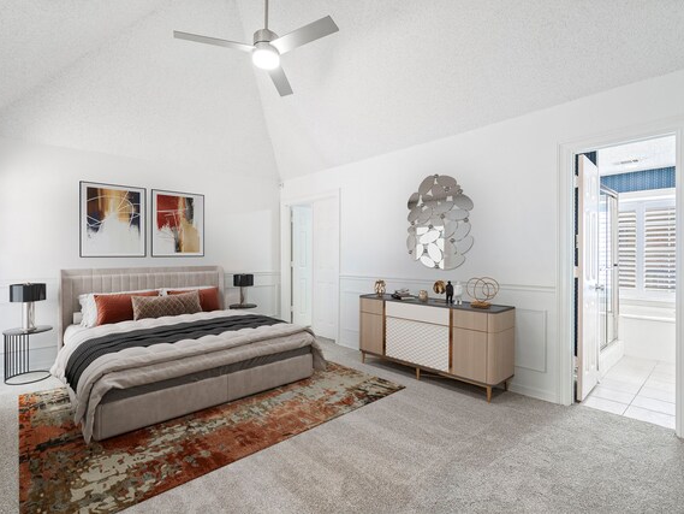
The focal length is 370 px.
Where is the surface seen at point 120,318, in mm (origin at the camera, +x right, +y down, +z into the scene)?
(-2471, 683, 4101)

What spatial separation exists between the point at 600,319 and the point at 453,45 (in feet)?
10.9

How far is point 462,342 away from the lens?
11.6ft

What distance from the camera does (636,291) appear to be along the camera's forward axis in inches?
202

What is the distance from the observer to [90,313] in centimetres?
407

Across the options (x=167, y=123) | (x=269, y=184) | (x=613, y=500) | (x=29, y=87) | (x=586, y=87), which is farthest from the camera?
(x=269, y=184)

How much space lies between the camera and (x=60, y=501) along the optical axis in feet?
6.49

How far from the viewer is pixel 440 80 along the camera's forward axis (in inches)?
143

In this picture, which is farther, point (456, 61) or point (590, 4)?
point (456, 61)

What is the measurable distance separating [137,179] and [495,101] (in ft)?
14.6

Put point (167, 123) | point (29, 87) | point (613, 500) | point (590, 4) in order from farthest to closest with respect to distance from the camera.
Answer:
point (167, 123) → point (29, 87) → point (590, 4) → point (613, 500)

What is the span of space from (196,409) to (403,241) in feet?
9.68

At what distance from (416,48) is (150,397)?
12.4 ft

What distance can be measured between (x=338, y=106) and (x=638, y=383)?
453cm

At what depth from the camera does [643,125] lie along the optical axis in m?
2.91

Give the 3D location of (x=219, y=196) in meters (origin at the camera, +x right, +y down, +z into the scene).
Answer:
(-1.90, -0.93, 5.71)

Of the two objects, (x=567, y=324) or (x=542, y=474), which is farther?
(x=567, y=324)

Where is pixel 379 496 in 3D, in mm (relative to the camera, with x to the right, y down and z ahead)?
(207, 1326, 2049)

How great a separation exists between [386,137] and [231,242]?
2.91 metres

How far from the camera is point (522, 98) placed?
3443mm

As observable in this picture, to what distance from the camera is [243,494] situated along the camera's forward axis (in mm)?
2070

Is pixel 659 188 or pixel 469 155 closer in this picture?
pixel 469 155

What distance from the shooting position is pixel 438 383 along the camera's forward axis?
386 centimetres
